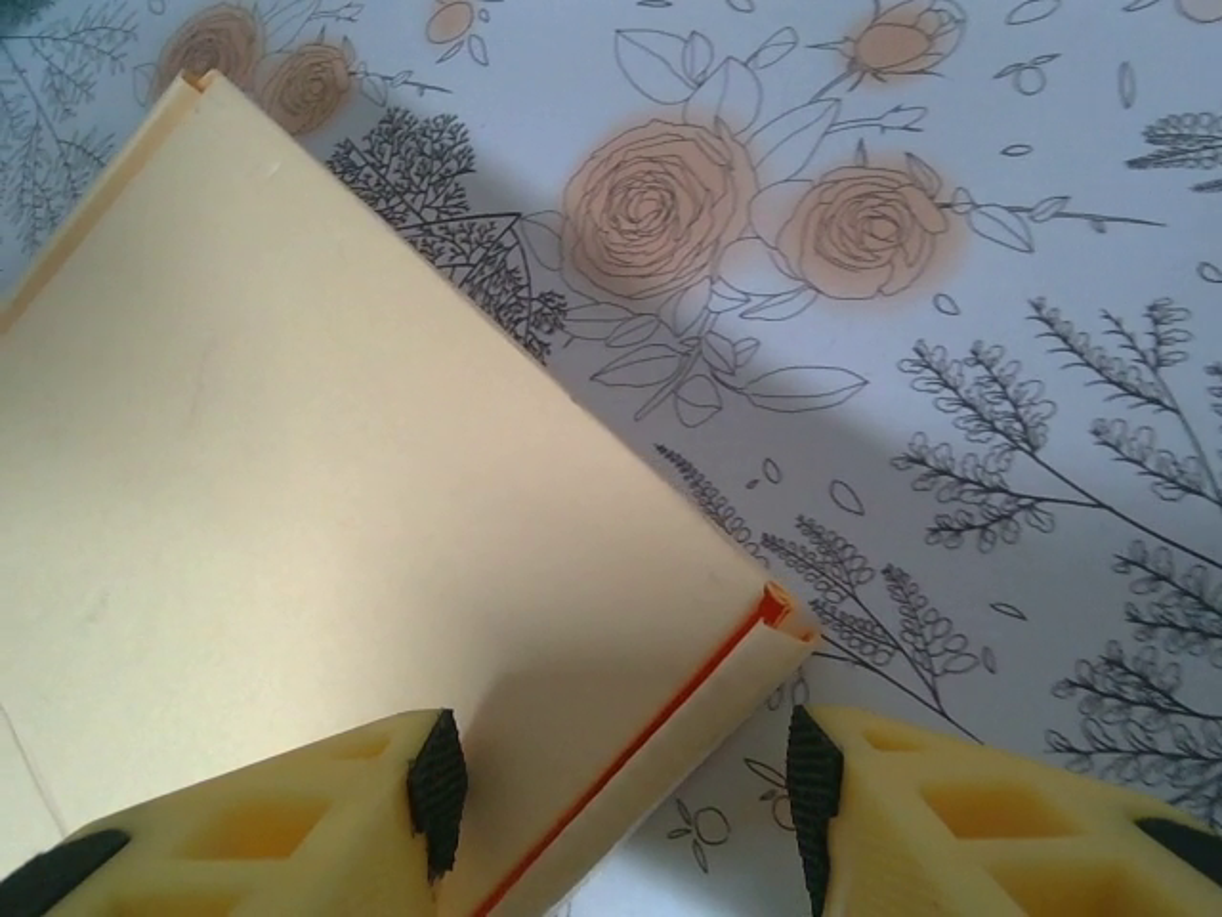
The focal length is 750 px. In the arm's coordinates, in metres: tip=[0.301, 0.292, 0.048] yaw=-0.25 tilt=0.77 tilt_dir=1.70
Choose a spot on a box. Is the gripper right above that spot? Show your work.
Box: pixel (325, 440)
Where the gripper would land: (626, 742)
Error right in the picture ≈ -0.045 m
Error up in the picture ≈ 0.043 m
Picture right, in the arm's axes = (cos(yaw), sin(yaw)) = (cos(-0.25), sin(-0.25)) = (0.969, -0.247)
Picture up, in the arm's axes = (-sin(yaw), cos(yaw)) = (0.247, 0.969)
Move = error right × picture right + error up × picture up = -0.045 × (0.969, -0.247) + 0.043 × (0.247, 0.969) = (-0.033, 0.053) m
Target = tip + move = (0.301, 0.292) + (-0.033, 0.053) = (0.268, 0.345) m
Distance to move = √((-0.033)² + 0.053²) = 0.062 m
Lined up (within 0.02 m)? 0.062 ≥ 0.02, so no
